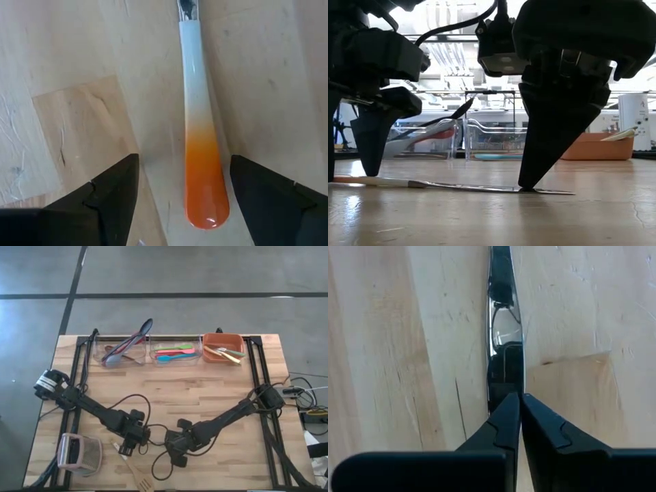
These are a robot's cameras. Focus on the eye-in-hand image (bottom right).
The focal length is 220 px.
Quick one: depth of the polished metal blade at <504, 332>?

0.083 m

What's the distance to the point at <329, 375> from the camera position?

0.091 m

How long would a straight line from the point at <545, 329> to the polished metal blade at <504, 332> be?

0.015 m

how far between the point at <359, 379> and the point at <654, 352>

0.113 m

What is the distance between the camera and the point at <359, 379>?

0.089 m

